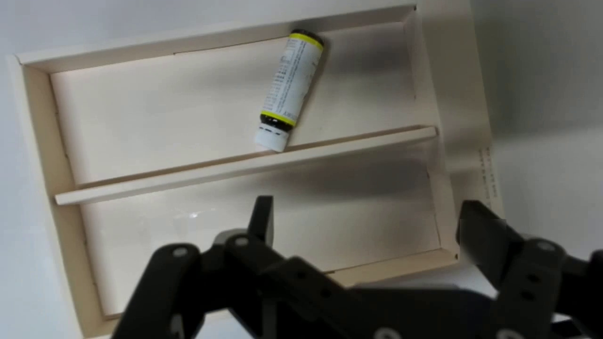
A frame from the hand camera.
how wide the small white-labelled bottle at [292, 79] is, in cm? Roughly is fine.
3 centimeters

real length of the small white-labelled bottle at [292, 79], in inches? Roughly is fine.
3 inches

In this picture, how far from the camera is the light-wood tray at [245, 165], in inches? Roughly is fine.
9 inches

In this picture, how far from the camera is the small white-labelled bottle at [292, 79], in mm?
234 millimeters

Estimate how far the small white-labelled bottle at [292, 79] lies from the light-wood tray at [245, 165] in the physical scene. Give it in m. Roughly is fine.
0.07 meters

